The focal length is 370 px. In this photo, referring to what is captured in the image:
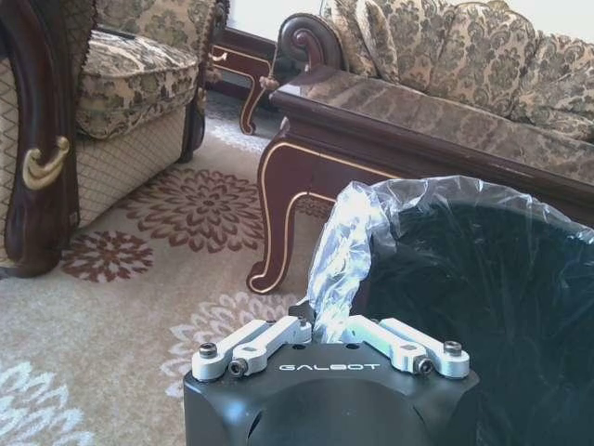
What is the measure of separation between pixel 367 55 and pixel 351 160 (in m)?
1.27

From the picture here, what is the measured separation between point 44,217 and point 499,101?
235.3 cm

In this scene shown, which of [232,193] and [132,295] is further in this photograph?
[232,193]

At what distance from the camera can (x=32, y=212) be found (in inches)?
27.68

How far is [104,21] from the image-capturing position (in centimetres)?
119.9

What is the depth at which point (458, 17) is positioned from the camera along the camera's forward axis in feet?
6.84

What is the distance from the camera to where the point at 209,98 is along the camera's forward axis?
2.47 metres

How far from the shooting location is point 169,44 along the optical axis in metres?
1.20

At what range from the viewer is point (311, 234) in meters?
1.27

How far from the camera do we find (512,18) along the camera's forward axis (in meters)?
2.06

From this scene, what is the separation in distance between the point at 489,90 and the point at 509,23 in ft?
1.19

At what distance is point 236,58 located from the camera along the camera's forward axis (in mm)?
1832

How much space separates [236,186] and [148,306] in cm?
71.8

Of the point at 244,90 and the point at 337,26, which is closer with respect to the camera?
the point at 337,26

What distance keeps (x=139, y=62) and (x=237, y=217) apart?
54.3 cm

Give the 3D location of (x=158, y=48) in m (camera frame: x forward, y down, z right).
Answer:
(1.042, -0.517, -0.401)

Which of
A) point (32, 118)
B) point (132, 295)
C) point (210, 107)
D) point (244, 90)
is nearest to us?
point (32, 118)

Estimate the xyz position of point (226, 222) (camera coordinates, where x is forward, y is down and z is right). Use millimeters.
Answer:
(1197, -20, -232)

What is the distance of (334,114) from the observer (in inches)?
26.93

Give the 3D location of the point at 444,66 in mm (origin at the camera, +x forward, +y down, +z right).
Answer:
(2142, -958, 862)

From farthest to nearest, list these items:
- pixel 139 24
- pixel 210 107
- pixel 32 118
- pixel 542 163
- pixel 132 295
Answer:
pixel 210 107 > pixel 139 24 > pixel 132 295 > pixel 542 163 > pixel 32 118

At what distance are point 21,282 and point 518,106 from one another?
247.1 cm
